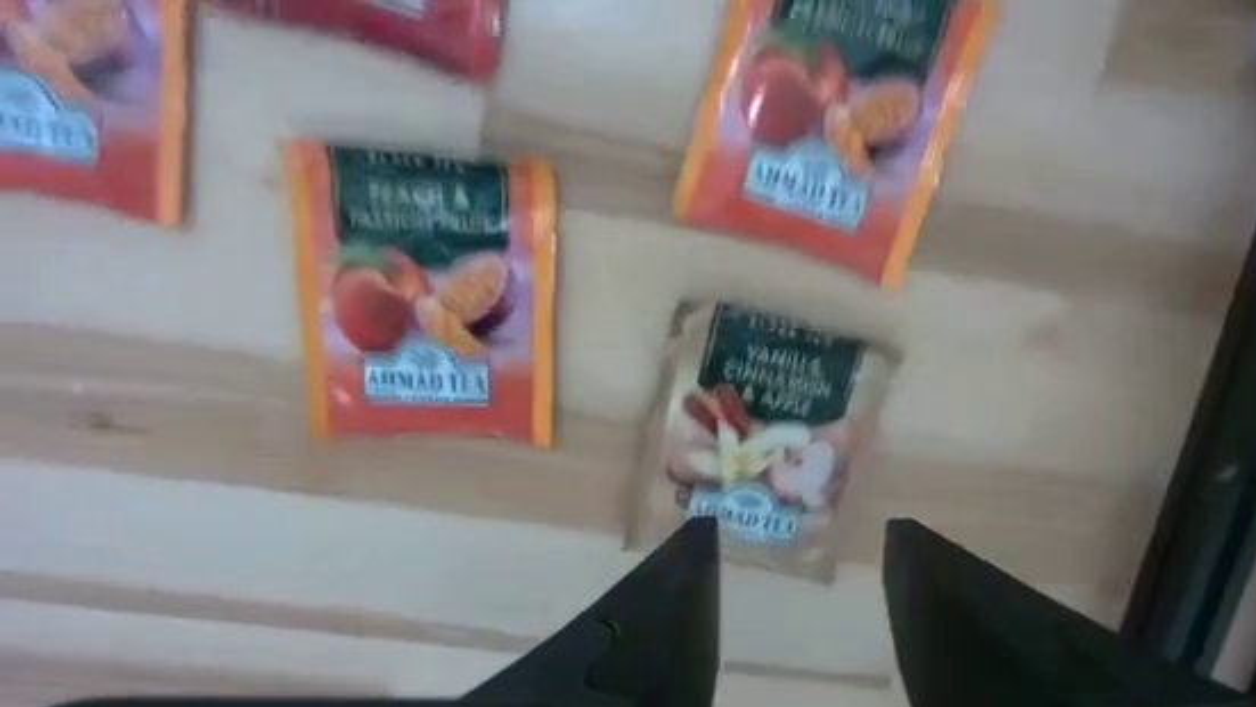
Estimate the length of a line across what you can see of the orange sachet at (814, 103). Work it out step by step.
Physical size ~ 6.4 cm
Edge pixels: (711, 70), (946, 145)
Size in pixels = sqrt((946 - 711)**2 + (145 - 70)**2) = 247 px
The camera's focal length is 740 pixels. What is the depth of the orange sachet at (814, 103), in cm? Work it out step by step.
Distance from the camera = focal length * physical size / size in pixels = 740 * 6.4 / 247 = 19.2 cm
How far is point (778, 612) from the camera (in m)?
0.230
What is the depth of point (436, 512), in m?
0.211
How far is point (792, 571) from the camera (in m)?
0.226
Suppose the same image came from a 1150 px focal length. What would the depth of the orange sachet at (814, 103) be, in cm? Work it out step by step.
Distance from the camera = focal length * physical size / size in pixels = 1150 * 6.4 / 247 = 29.8 cm
